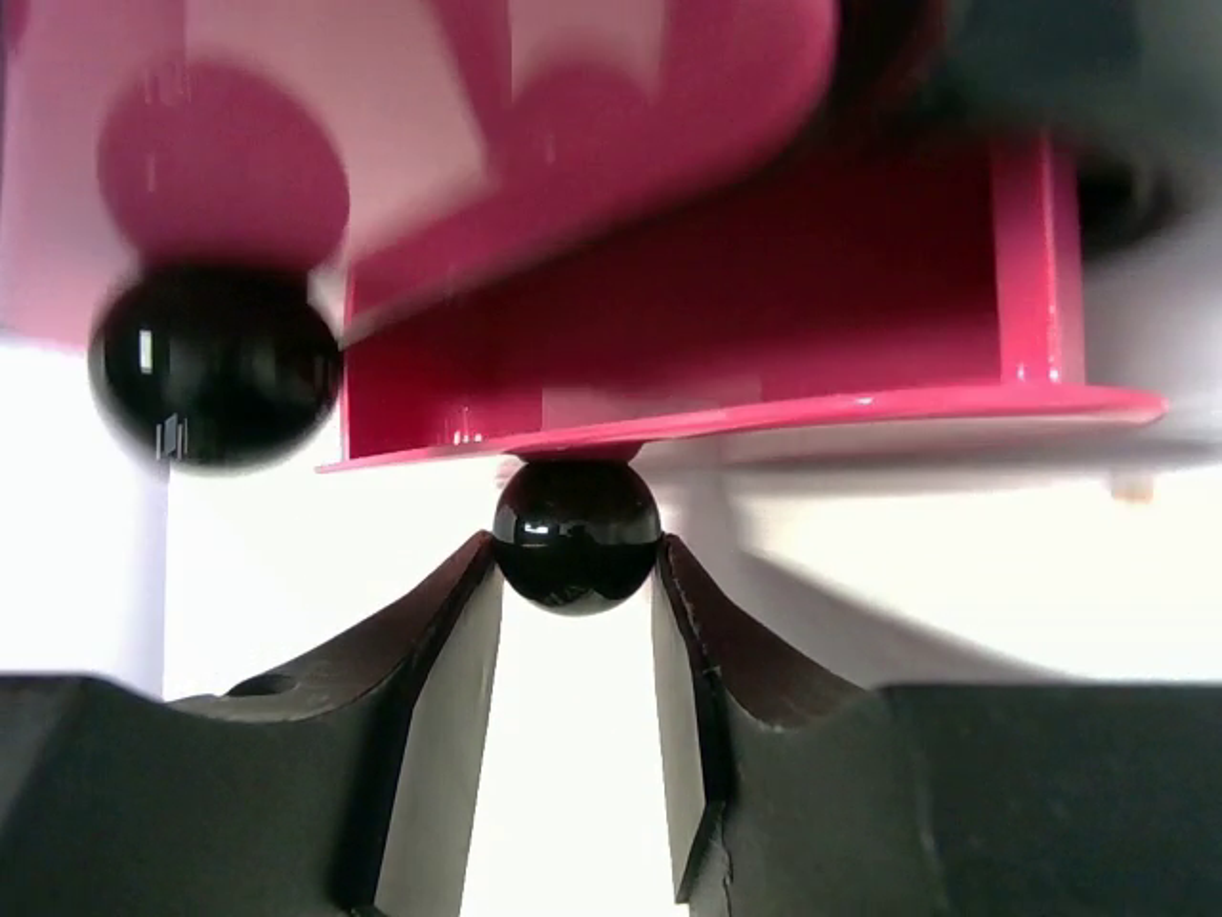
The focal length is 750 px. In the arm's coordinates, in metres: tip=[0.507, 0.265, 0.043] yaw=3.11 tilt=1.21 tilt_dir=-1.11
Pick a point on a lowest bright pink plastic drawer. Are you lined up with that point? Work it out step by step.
Lowest bright pink plastic drawer: at (764, 289)
Going straight down, the gripper lands at: (671, 551)
Gap right in the image ≈ 0.037 m
Gap up in the image ≈ 0.047 m
Image right, in the arm's axes = (cos(yaw), sin(yaw)) = (cos(3.11), sin(3.11)) = (-1.000, 0.032)
Image up, in the arm's axes = (-sin(yaw), cos(yaw)) = (-0.032, -1.000)
Move = gap right × image right + gap up × image up = 0.037 × (-1.000, 0.032) + 0.047 × (-0.032, -1.000) = (-0.039, -0.046) m
New position = tip + move = (0.507, 0.265) + (-0.039, -0.046) = (0.468, 0.219) m
Length of the move = √((-0.039)² + (-0.046)²) = 0.060 m
Lined up (within 0.02 m)? 0.060 ≥ 0.02, so no
